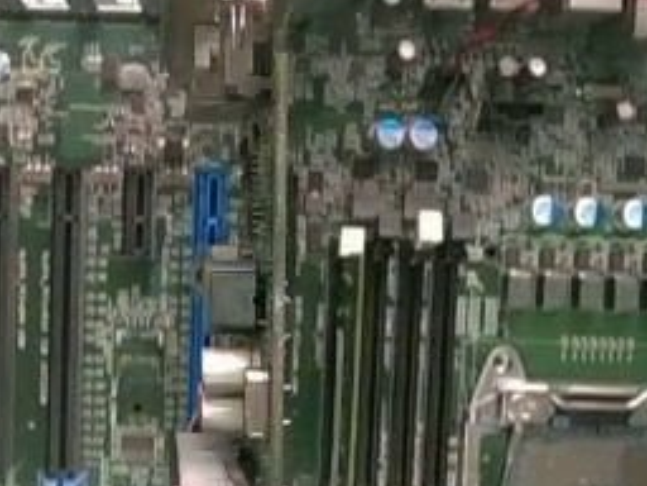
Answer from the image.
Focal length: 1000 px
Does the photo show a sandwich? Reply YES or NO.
NO
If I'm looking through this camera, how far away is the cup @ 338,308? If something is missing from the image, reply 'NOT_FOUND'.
NOT_FOUND
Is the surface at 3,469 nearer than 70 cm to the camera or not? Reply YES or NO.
YES
